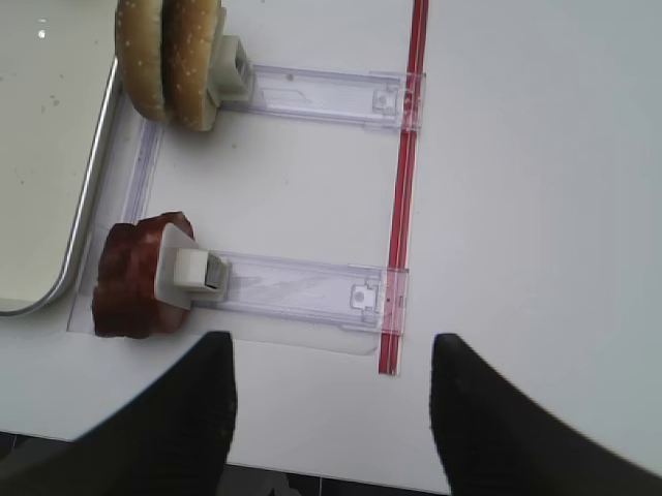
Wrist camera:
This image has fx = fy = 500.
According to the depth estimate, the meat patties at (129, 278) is 24.2 cm from the camera.
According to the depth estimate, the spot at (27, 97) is 32.9 cm from the camera.
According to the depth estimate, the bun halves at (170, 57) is 25.9 cm from the camera.
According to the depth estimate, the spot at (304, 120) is 32.3 cm from the camera.
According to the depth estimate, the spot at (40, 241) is 30.6 cm from the camera.
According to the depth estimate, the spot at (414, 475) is 27.2 cm from the camera.
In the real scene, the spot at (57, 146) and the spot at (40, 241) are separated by 6.1 cm, point to point.
